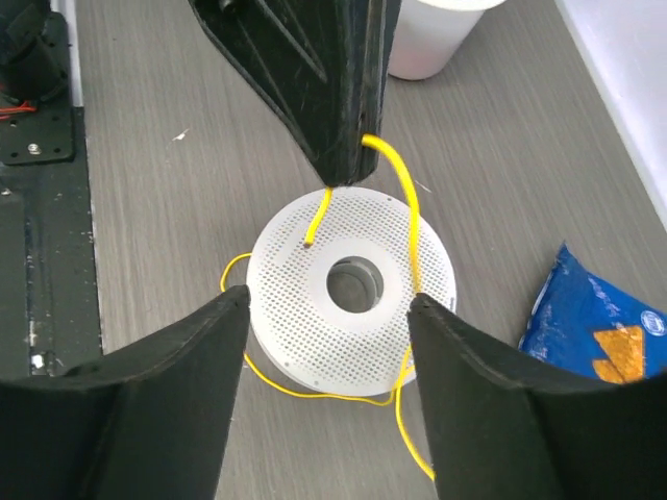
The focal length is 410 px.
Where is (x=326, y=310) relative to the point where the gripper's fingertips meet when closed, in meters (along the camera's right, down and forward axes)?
(-0.005, 0.037, 0.219)

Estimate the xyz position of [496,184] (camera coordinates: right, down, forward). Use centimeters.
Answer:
(20.7, -8.3, 52.2)

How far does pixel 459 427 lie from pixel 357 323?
0.917 feet

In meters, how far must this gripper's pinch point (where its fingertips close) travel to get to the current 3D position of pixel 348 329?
0.224

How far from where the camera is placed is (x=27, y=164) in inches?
16.72

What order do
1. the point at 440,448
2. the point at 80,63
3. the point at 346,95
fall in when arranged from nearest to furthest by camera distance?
1. the point at 440,448
2. the point at 346,95
3. the point at 80,63

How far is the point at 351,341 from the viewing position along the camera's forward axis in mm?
364

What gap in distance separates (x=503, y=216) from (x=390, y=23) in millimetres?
426

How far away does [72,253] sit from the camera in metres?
0.409

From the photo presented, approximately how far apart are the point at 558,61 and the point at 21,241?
73.6 cm

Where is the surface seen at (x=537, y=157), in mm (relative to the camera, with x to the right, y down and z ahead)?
(273, -124, 547)

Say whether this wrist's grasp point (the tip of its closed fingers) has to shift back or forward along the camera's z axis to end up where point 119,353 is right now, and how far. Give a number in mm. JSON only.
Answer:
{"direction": "back", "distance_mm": 62}

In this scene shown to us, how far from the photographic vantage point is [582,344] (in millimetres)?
438

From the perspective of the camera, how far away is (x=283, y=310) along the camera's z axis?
1.184ft

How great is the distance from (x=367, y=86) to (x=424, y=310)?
74 mm

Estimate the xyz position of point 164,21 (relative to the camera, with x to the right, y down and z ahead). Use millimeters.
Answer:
(-218, -291, 514)

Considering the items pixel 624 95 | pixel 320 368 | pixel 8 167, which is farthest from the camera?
pixel 624 95

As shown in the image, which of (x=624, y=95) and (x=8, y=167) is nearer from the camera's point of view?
(x=8, y=167)

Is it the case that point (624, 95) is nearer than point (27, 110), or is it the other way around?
point (27, 110)

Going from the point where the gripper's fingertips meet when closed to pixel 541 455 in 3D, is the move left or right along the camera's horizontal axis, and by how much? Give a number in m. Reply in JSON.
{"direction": "right", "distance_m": 0.033}

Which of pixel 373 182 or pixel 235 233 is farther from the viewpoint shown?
pixel 373 182

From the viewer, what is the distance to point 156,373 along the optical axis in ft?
0.244

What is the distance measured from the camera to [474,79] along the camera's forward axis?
22.47 inches

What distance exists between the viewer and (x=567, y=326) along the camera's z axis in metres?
0.441

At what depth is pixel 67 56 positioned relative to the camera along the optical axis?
18.50 inches

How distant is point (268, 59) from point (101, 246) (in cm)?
35.6

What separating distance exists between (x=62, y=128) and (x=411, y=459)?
0.506 m
